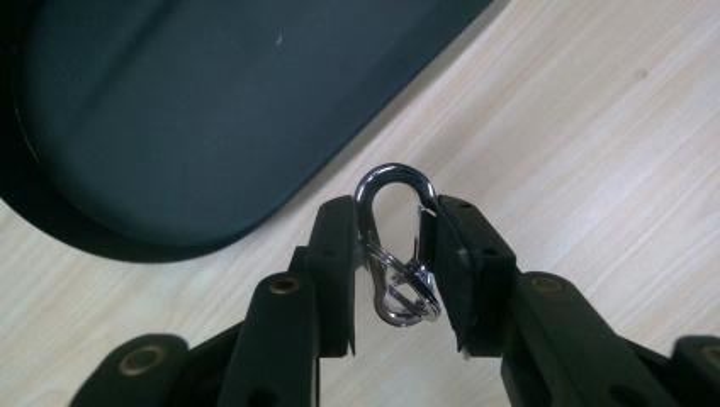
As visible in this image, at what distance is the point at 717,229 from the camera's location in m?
0.199

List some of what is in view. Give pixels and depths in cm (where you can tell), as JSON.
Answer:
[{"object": "pale wood counter", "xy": [595, 128], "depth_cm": 18.9}, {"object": "silver carabiner clip", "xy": [394, 243]}]

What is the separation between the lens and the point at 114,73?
178mm

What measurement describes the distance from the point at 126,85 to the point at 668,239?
0.294 metres

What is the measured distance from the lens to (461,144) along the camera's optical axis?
18.8 centimetres

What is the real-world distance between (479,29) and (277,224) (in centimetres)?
14.0

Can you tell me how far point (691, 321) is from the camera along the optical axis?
0.206m

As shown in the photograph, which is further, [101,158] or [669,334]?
[669,334]

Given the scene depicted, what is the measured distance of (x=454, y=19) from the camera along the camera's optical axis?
0.589 ft

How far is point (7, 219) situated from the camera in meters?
0.186

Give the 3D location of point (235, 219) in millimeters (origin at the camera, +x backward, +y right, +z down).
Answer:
(-191, -65, 8)

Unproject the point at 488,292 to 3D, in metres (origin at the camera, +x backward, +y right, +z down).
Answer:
(-0.076, 0.026, 0.018)

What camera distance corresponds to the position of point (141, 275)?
0.632ft

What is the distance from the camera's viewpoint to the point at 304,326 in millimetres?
61

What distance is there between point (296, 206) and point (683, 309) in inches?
8.76

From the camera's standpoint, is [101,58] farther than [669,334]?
No

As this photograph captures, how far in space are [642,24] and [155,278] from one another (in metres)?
0.281
